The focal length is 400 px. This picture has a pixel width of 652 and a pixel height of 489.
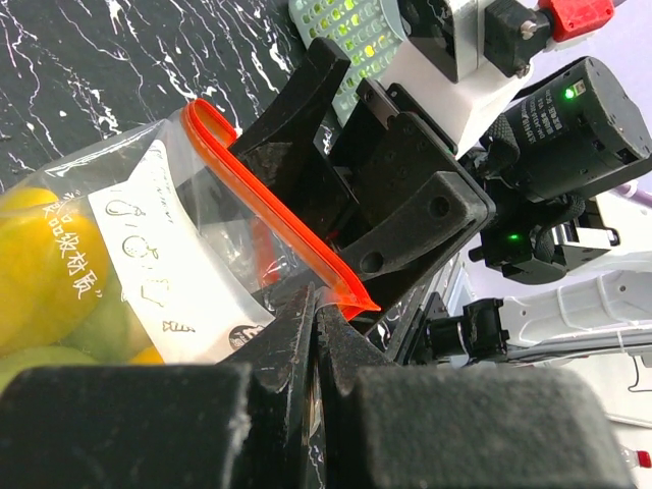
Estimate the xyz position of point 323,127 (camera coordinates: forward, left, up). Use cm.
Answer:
(57.9, -0.7, 17.3)

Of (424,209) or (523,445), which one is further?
(424,209)

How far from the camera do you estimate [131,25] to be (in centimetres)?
36.4

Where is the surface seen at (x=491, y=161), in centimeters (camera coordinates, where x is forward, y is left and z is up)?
(21.4, -9.3, 4.6)

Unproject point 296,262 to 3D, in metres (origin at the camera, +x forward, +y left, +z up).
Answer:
(0.160, 0.009, -0.006)

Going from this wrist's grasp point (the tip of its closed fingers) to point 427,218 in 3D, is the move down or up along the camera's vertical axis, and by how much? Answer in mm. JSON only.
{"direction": "up", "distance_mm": 29}

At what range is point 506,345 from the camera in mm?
558

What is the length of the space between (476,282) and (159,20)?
78.5 cm

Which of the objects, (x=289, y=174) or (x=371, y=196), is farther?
(x=289, y=174)

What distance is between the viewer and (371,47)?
0.53 m

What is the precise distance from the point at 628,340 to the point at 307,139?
78.4 centimetres

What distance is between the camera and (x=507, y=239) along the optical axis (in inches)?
10.29

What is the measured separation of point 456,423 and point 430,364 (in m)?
0.65

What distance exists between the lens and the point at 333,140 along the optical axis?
0.59 m

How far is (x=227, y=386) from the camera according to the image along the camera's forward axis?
33 mm

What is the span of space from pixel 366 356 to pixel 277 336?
0.02 metres

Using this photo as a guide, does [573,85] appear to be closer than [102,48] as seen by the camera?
Yes

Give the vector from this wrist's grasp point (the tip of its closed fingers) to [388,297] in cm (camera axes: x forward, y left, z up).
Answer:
(2.9, -3.3, -0.4)

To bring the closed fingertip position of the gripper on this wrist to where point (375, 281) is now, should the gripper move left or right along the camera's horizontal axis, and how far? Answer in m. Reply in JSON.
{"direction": "right", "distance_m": 0.027}

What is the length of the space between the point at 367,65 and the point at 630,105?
40.8 centimetres

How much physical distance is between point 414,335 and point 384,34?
43.2 centimetres

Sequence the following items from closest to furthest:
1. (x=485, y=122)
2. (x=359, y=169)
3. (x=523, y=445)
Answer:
(x=523, y=445), (x=485, y=122), (x=359, y=169)

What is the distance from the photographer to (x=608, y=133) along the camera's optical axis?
0.18 meters

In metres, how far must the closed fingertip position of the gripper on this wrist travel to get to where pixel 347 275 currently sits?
0.02

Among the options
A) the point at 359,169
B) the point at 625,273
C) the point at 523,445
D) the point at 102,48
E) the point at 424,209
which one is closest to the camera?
the point at 523,445

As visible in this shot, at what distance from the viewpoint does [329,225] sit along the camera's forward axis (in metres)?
0.21

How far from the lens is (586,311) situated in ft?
1.53
